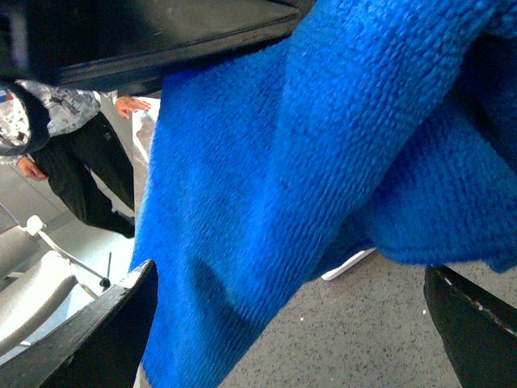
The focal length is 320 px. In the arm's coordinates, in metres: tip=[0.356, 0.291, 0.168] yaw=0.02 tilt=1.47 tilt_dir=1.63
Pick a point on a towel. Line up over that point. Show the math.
Towel: pixel (336, 141)
Spot straight below the gripper: (283, 270)
Error right in the image ≈ 0.026 m
Error up in the image ≈ -0.009 m (measured parallel to the ground, though from here the point appears above the landing spot)
Image right, in the arm's axes = (cos(yaw), sin(yaw)) = (cos(0.02), sin(0.02)) = (1.000, 0.020)
Image up, in the arm's axes = (-sin(yaw), cos(yaw)) = (-0.020, 1.000)
Move = error right × image right + error up × image up = 0.026 × (1.000, 0.020) + (-0.009) × (-0.020, 1.000) = (0.026, -0.008) m
Target = tip + move = (0.356, 0.291) + (0.026, -0.008) = (0.382, 0.283) m
Distance to move = √(0.026² + (-0.008)²) = 0.027 m
Lined up before the move (within 0.02 m)? 0.027 ≥ 0.02, so no
